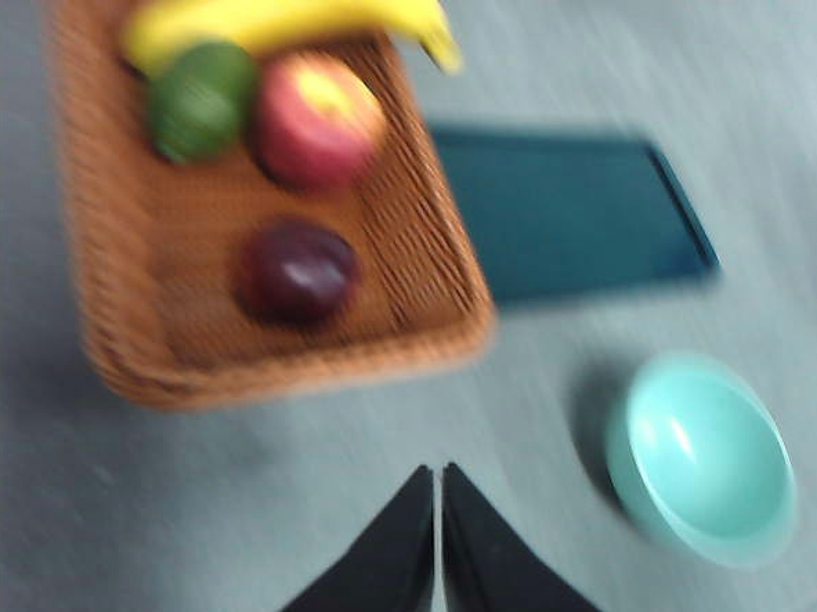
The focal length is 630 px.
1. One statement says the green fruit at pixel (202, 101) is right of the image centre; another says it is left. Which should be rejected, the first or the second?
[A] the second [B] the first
B
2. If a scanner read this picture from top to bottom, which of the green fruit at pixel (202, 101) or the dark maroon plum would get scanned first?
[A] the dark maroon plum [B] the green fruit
B
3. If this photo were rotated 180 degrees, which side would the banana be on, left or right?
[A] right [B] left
A
